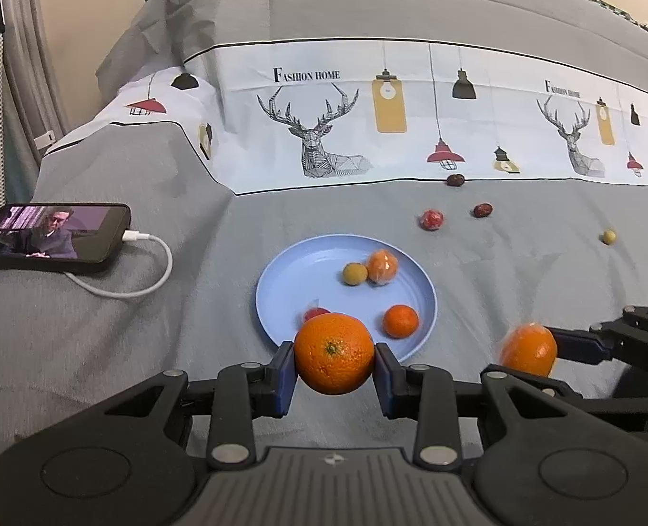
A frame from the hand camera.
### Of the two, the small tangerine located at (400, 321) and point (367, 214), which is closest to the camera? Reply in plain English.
Checking the small tangerine located at (400, 321) against point (367, 214), the one with less depth is the small tangerine located at (400, 321).

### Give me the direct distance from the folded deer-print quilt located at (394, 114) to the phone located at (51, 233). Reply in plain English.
The folded deer-print quilt located at (394, 114) and the phone located at (51, 233) are 60.0 cm apart.

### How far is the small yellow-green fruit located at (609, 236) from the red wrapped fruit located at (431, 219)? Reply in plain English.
In the real scene, the small yellow-green fruit located at (609, 236) and the red wrapped fruit located at (431, 219) are separated by 34.5 cm, point to point.

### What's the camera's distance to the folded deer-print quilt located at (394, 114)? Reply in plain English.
The distance between the lens and the folded deer-print quilt located at (394, 114) is 63.1 cm.

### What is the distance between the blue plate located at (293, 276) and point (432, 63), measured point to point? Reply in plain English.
Going straight from the blue plate located at (293, 276) to point (432, 63) covers 52.3 cm.

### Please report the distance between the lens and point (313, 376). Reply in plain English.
The depth of point (313, 376) is 13.1 cm.

